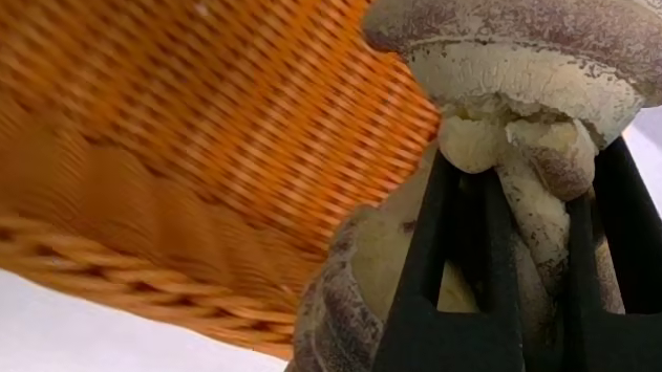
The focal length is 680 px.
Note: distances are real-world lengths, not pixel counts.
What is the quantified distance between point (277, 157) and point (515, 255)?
221 millimetres

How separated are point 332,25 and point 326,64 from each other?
0.02m

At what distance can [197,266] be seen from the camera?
0.713 ft

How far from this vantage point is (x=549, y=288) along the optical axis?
0.281 ft

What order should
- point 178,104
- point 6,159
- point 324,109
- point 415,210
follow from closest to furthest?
point 415,210 → point 6,159 → point 178,104 → point 324,109

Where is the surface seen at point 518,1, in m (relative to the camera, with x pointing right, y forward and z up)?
(0.022, 0.078, 0.022)

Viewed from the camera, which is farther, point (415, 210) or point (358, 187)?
point (358, 187)

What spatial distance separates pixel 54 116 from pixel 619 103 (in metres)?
0.22

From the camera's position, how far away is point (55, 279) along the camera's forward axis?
0.19 meters

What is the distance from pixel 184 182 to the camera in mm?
284

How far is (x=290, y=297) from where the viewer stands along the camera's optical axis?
0.763ft

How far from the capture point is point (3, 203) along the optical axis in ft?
0.62

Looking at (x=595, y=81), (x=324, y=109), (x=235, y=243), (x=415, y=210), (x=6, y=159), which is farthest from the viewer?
(x=324, y=109)

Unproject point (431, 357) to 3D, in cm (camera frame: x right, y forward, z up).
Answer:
(1.1, 7.1, -1.8)

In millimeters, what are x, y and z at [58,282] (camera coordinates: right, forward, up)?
(-67, 191, -24)

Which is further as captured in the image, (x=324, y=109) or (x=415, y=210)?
(x=324, y=109)

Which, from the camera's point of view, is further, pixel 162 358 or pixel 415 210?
pixel 162 358

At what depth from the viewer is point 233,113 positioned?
0.959 ft

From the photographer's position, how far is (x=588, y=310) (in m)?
0.07

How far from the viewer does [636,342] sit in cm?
6.8

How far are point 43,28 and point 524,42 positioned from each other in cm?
22.0

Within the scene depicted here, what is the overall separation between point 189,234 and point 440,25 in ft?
0.56

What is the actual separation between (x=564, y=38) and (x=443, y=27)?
0.01 meters
